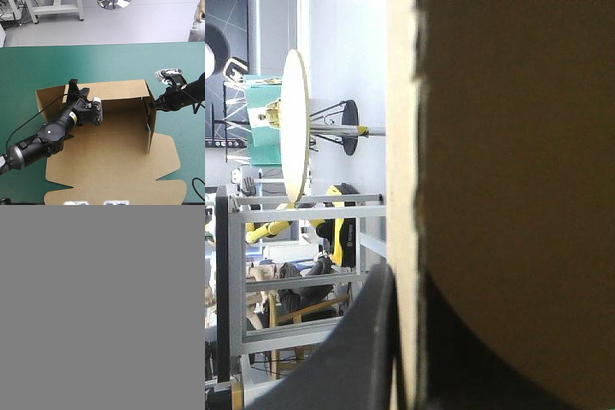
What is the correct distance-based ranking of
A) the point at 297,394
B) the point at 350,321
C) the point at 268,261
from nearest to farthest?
1. the point at 297,394
2. the point at 350,321
3. the point at 268,261

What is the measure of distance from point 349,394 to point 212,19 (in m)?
5.25

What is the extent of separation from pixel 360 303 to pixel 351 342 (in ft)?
0.05

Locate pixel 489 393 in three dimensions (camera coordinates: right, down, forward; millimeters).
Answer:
(11, 27, 63)

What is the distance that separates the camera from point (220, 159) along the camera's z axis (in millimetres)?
4582

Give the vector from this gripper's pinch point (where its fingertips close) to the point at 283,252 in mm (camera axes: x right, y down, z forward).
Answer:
(-1202, 427, 3916)

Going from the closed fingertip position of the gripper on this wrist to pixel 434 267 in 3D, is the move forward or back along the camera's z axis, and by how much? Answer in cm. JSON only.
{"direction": "back", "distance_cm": 3.2}

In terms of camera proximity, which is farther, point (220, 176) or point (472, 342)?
point (220, 176)

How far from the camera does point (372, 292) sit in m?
0.10

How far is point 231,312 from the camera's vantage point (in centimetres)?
196.6

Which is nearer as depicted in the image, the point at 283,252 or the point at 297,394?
the point at 297,394

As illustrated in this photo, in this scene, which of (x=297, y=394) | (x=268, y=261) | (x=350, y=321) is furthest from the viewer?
(x=268, y=261)

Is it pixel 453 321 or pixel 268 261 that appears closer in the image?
pixel 453 321

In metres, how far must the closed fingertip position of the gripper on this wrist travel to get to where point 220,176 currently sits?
4.95

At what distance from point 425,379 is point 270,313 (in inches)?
137.32

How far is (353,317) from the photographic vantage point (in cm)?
8.8

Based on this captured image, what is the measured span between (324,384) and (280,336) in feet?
7.91

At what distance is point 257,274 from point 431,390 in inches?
155.20

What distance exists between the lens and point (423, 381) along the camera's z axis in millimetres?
67

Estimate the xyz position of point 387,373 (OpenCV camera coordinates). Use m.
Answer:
(-0.004, 0.028, 0.071)

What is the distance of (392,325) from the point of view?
96mm

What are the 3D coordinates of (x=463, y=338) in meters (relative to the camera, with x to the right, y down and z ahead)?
(0.010, 0.025, 0.081)

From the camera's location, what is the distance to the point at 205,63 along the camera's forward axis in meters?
4.32

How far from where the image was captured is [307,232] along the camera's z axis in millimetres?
4036

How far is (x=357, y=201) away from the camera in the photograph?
119.45 inches
